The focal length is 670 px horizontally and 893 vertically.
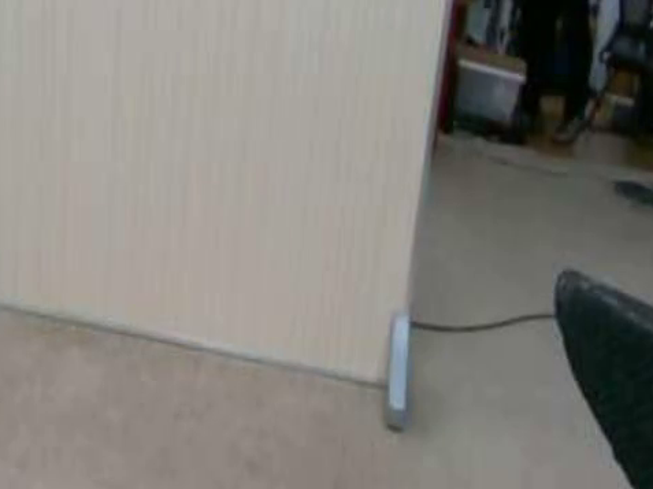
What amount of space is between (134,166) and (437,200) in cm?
152.1

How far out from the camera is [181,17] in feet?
3.70

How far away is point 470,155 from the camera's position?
3.40 meters

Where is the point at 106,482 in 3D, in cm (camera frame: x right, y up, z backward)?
(-29.4, -23.9, -85.7)

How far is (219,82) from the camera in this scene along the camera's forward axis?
1.15 metres

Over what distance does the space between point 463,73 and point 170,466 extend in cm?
298.6

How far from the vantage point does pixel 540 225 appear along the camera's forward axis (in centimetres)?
243.5

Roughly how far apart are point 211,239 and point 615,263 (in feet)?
4.78

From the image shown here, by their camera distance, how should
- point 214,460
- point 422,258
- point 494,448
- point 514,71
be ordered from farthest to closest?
point 514,71 → point 422,258 → point 494,448 → point 214,460

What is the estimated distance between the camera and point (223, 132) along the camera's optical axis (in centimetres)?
115.9

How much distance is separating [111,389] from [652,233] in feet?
7.21

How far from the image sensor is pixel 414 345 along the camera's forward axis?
55.19 inches

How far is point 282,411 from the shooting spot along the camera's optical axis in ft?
3.59

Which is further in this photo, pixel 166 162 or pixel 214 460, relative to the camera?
pixel 166 162

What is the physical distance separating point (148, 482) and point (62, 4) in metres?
0.64

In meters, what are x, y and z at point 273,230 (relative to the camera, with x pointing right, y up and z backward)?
(-0.096, 0.017, -1.186)

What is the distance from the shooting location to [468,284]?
1797 millimetres

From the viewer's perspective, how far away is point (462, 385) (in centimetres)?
129.5

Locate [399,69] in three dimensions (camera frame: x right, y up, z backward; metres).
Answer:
(0.114, 0.213, -1.148)

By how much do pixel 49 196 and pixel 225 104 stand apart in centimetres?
34.9

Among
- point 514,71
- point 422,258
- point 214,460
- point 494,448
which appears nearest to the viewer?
point 214,460

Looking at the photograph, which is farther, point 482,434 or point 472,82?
point 472,82

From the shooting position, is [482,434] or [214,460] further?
[482,434]
